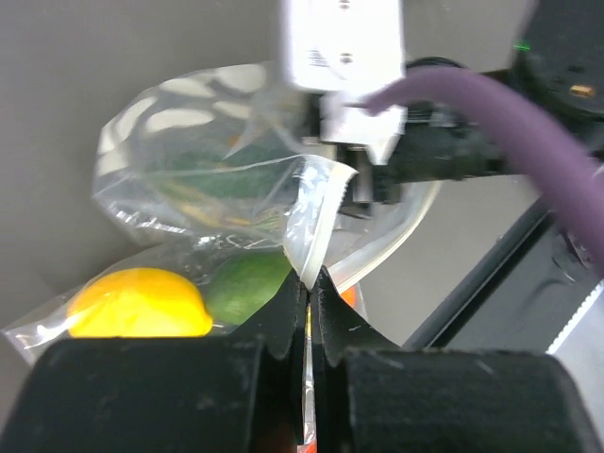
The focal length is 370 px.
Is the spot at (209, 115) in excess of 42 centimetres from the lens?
nope
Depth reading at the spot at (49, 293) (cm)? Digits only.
26.2
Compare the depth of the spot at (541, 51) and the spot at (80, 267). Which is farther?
spot at (80, 267)
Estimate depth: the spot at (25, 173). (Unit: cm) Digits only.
25.3
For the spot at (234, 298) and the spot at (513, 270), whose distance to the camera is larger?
spot at (513, 270)
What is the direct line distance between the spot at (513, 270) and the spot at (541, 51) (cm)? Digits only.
36.3
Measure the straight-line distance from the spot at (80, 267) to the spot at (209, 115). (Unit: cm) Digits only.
15.0
